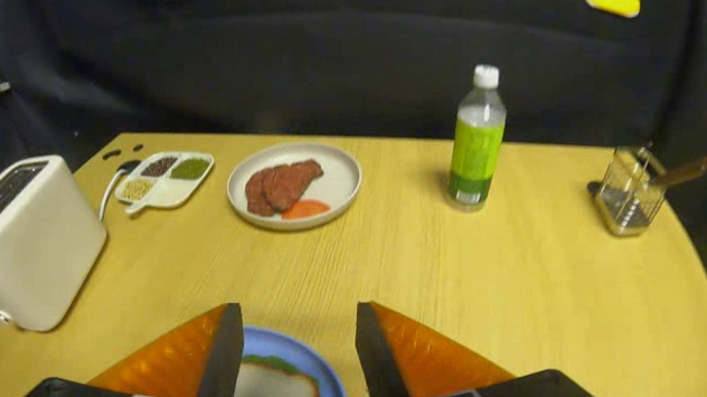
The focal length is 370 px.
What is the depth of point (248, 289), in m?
0.39
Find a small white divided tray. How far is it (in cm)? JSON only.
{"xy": [165, 181], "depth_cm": 59.6}
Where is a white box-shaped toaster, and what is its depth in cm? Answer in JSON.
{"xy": [22, 244], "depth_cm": 30.7}
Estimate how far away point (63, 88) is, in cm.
81.7
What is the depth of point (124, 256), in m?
0.45
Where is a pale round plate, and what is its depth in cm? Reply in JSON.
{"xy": [339, 183], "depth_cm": 54.5}
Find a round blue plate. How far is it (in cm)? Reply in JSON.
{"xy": [328, 378], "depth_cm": 26.1}
